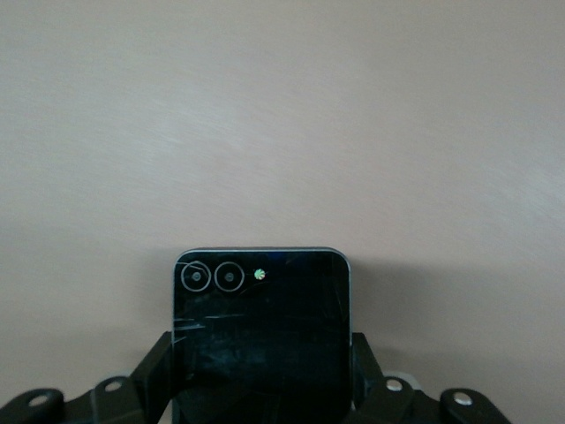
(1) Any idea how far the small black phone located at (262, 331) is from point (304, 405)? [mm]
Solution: 32 mm
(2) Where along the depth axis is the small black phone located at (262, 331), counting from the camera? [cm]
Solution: 13.1 cm
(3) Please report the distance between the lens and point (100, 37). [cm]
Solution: 16.5 cm
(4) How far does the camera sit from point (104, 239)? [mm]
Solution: 166 mm
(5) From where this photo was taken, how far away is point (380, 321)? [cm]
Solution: 16.9 cm
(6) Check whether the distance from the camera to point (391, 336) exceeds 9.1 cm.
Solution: yes
